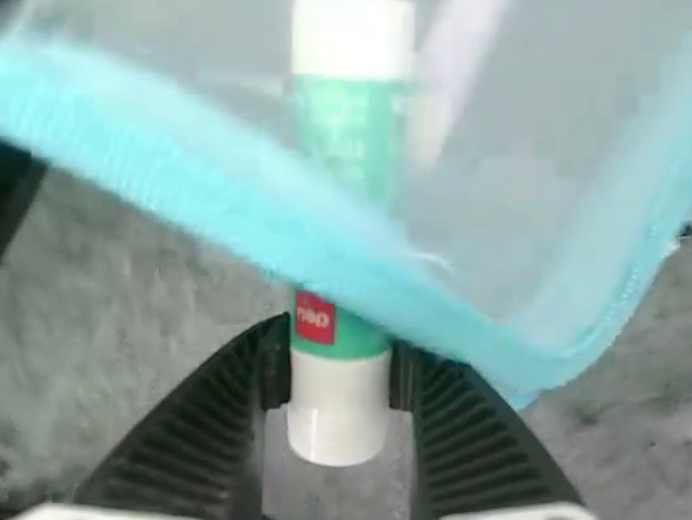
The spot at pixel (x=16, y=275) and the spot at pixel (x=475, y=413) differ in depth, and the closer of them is the spot at pixel (x=475, y=413).
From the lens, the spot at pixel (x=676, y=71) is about 175 mm away.
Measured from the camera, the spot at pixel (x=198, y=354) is 232 mm away.
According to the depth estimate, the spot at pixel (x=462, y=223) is 200 mm from the camera.
